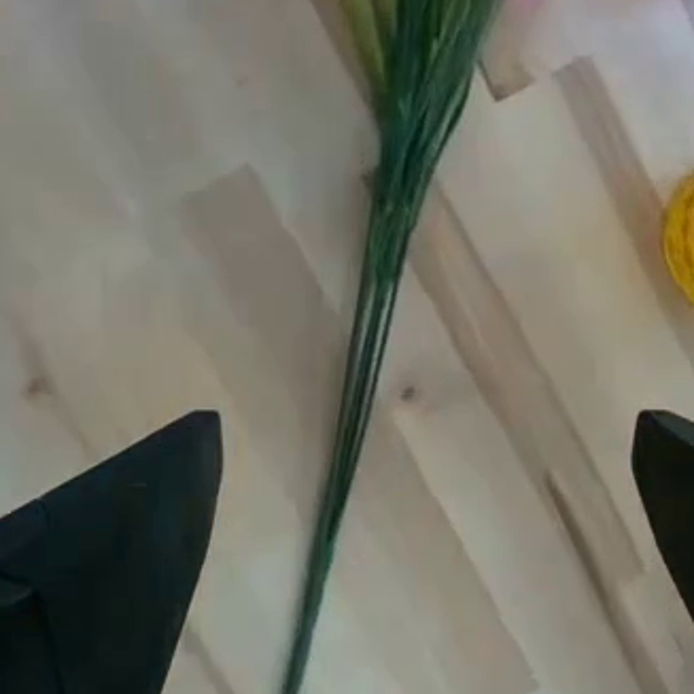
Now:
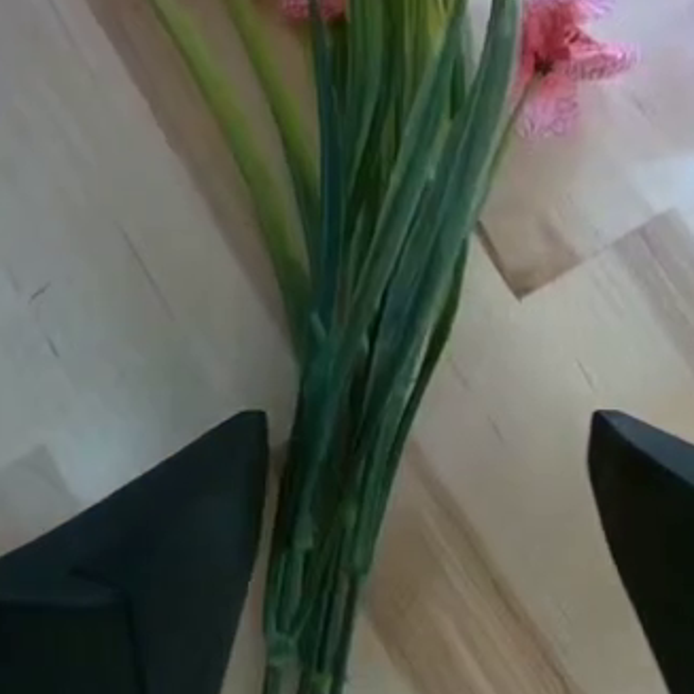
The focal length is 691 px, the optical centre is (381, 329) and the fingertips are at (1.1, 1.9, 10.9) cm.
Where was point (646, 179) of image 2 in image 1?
[577, 34]
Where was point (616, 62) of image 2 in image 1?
out of view
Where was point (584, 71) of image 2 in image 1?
out of view
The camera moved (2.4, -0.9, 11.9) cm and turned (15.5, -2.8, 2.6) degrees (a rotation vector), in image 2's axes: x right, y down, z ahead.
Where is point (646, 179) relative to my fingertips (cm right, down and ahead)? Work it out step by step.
In image 1: (577, 34)
Lens distortion: small
With the camera's turn undone = (577, 34) rotated by (-15.5, 2.8, -2.6) degrees = (589, 225)
Disparity in x = 589 − 646 = -57 px
Pixels from centre = 589 − 381 = 208 px
Depth = (focal length × move right − pixels from centre × move ahead) ÷ disparity = (691 × 2.4 − 208 × 11.9) ÷ (-57) = (1658.4 − 2475.2) ÷ (-57) = -816.8 ÷ (-57) = 14.3 cm
Right of the camera = (x − centre x) × depth ÷ focal length = (646 − 381) × 14.3 ÷ 691 = 5.5 cm
Down from the camera = (y − centre y) × depth ÷ focal length = (179 − 329) × 14.3 ÷ 691 = -3.1 cm
Offset = (right, down, depth) − fingertips = (5.5, -3.1, 14.3) − (1.1, 1.9, 10.9) = (4.4, -5.0, 3.4) cm
Would closing now pinch that exact spot? no
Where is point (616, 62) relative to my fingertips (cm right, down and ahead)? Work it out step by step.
In image 1: out of view, so can't triangulate
Estimated depth ≈ 14.2 cm
Right of the camera = (x − centre x) × depth ÷ focal length = (616 − 381) × 14.2 ÷ 691 = 4.8 cm
Down from the camera = (y − centre y) × depth ÷ focal length = (62 − 329) × 14.2 ÷ 691 = -5.5 cm
Offset = (right, down, depth) − fingertips = (4.8, -5.5, 14.2) − (1.1, 1.9, 10.9) = (3.7, -7.4, 3.3) cm
Would closing now pinch that exact spot? no
